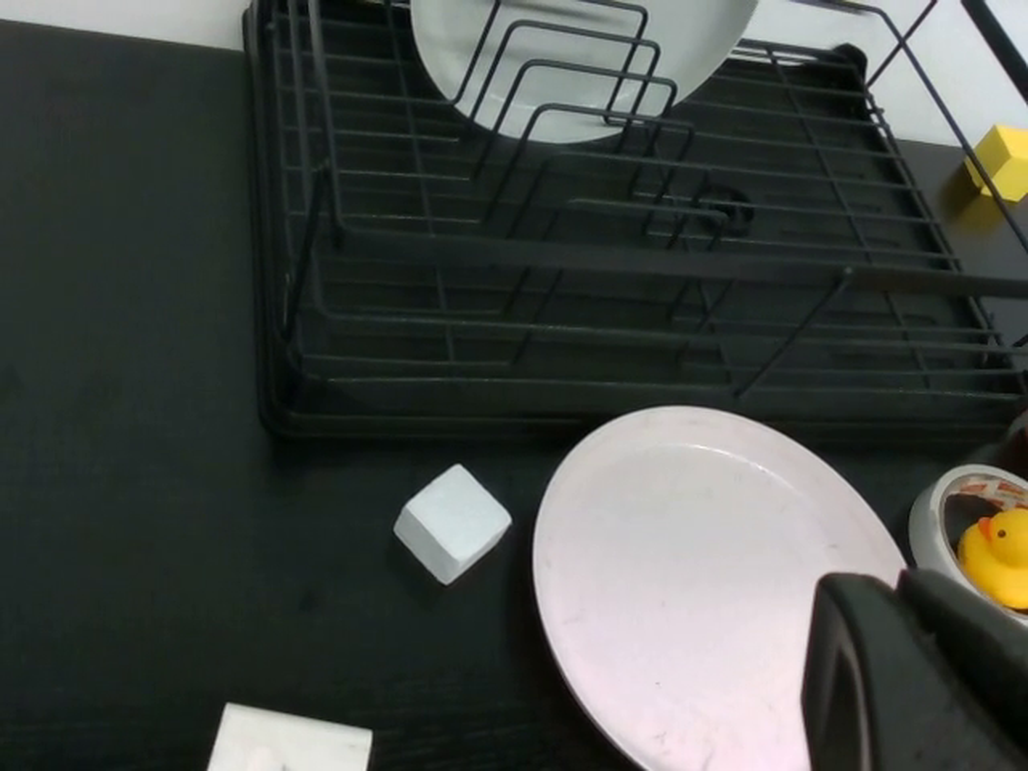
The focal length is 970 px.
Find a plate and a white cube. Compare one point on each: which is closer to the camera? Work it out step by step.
Plate: pixel (697, 32), depth ≈ 56.6 cm
White cube: pixel (452, 522), depth ≈ 41.0 cm
Depths: 41.0 < 56.6
Closer to the camera: white cube
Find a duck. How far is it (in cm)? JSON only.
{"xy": [993, 545], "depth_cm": 49.0}
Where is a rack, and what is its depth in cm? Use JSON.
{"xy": [405, 288], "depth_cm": 50.7}
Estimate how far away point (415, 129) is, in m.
0.579
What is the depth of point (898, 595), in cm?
10.3
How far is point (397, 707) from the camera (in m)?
0.387
